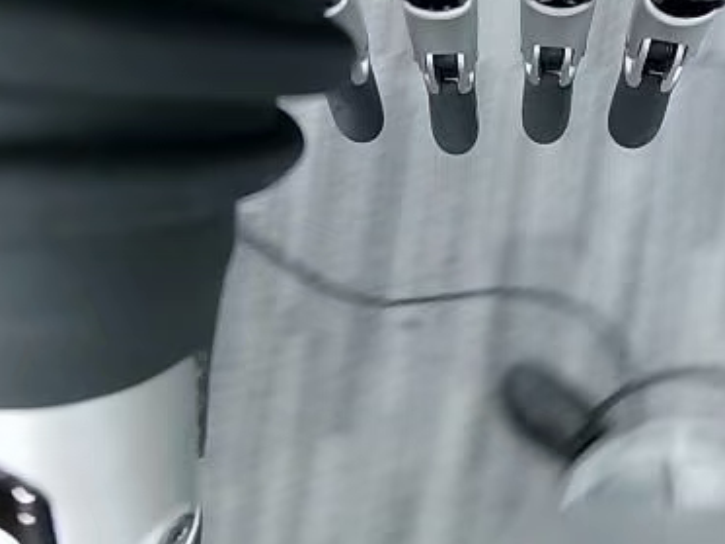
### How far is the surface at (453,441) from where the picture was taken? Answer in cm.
~60.1 centimetres

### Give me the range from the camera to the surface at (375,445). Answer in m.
~0.621 metres

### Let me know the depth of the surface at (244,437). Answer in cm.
~65.6 centimetres

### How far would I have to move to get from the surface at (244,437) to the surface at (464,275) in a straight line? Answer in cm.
~28.5 centimetres

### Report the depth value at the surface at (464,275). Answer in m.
~0.608 metres

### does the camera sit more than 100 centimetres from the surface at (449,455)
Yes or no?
No

